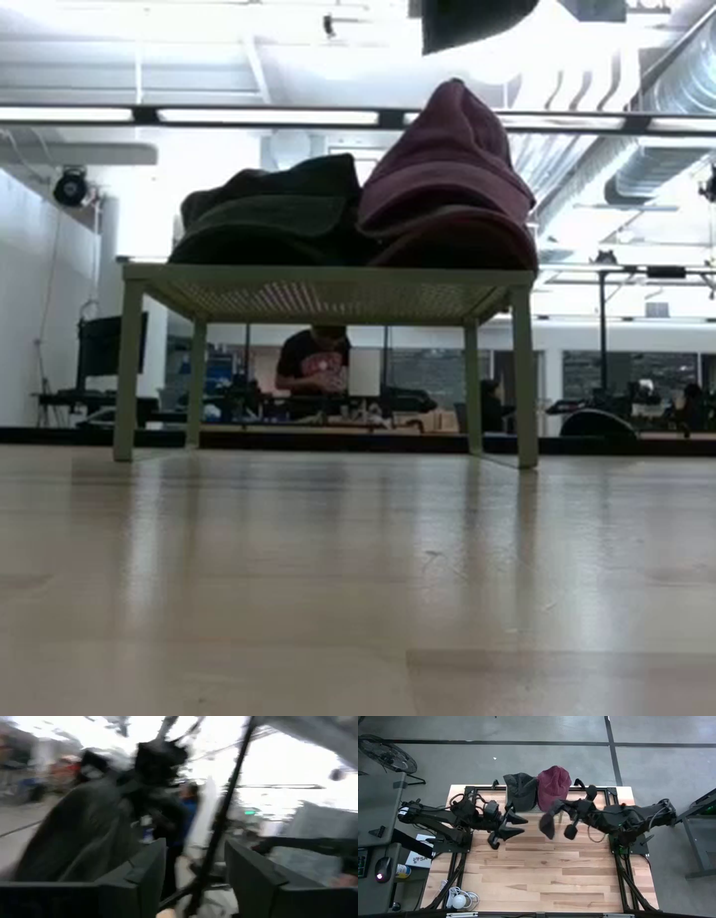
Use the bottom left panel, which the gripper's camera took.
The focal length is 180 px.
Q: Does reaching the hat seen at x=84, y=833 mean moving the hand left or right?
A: left
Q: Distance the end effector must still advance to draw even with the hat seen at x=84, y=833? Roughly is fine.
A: 7 cm
